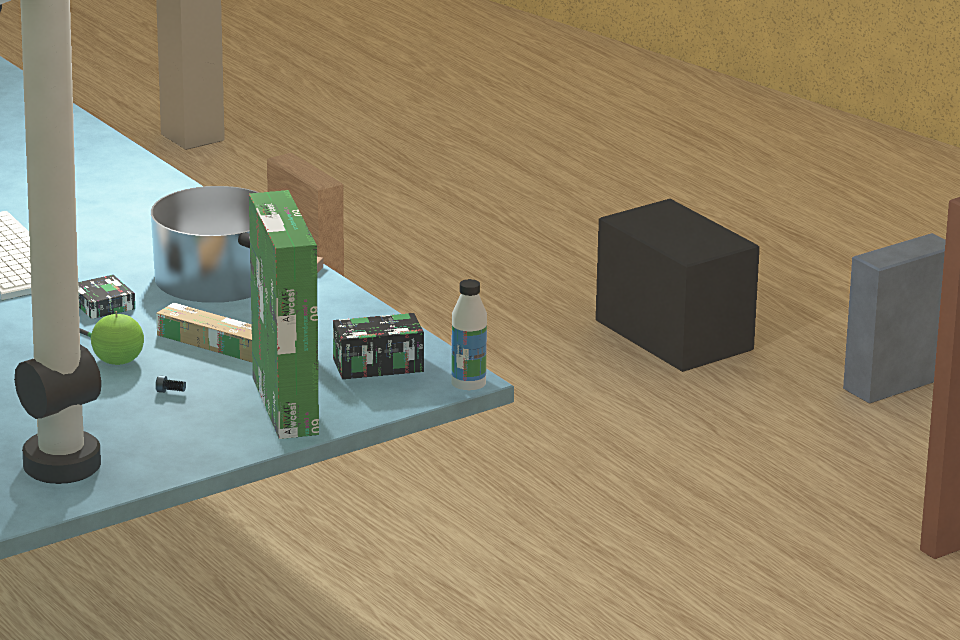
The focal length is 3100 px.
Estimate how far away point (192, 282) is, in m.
4.835
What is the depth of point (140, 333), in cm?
462.5
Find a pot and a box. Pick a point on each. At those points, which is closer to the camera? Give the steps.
Pot: pixel (203, 244), depth ≈ 480.1 cm
Box: pixel (284, 313), depth ≈ 435.0 cm
Depths: 435.0 < 480.1
Closer: box
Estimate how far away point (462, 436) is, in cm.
615.1
